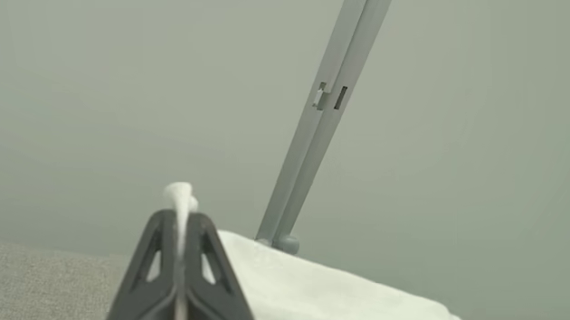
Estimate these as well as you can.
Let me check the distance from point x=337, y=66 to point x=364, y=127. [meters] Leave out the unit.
0.107
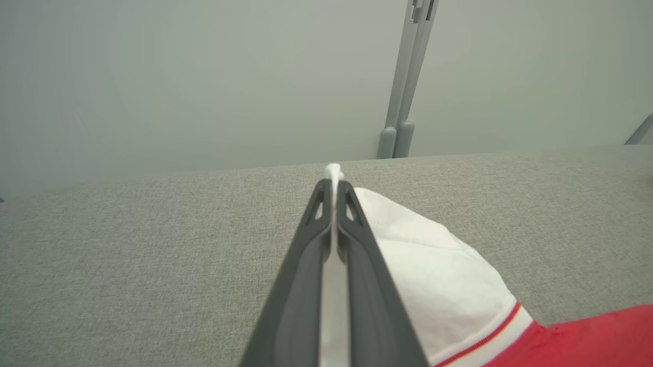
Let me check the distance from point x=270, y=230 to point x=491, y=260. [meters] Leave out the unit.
0.173
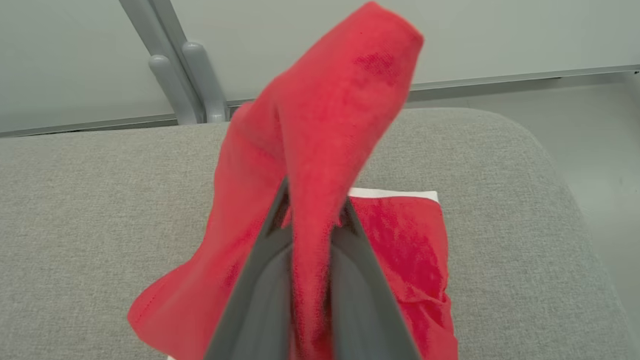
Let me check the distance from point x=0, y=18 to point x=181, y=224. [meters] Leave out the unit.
0.501
